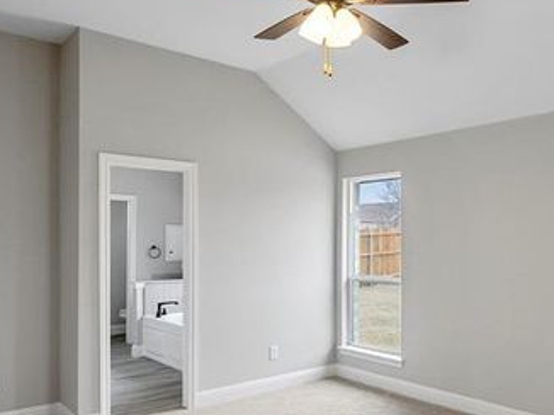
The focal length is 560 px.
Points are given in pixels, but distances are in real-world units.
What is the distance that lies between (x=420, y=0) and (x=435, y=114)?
2.27 metres

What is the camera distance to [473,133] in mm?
4439

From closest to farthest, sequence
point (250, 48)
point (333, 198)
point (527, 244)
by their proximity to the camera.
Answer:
point (527, 244) < point (250, 48) < point (333, 198)

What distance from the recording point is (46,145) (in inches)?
199

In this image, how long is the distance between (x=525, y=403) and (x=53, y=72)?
4.56m

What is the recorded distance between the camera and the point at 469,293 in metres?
4.39

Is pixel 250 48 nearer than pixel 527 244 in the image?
No

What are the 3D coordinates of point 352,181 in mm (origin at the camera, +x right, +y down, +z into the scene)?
(835, -260, 5767)

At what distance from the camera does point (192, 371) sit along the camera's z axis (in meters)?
4.92

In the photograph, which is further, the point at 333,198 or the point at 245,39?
the point at 333,198

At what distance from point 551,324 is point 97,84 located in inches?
151

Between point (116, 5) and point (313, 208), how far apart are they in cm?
246

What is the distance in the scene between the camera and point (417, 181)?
4948 mm

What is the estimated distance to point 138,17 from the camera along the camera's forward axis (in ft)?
14.3

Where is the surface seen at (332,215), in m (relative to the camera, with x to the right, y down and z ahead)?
(0.63, 0.09, 5.85)

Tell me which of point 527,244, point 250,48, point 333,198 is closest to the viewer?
point 527,244

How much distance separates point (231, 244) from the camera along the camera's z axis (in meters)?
5.23

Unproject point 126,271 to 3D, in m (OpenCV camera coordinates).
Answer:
(-1.97, 0.95, 8.73)

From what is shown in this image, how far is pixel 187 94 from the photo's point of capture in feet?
16.6

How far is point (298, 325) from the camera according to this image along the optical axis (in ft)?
18.1

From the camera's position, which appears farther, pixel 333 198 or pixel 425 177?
pixel 333 198

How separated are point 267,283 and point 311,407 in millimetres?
1239

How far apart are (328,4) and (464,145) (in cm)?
244
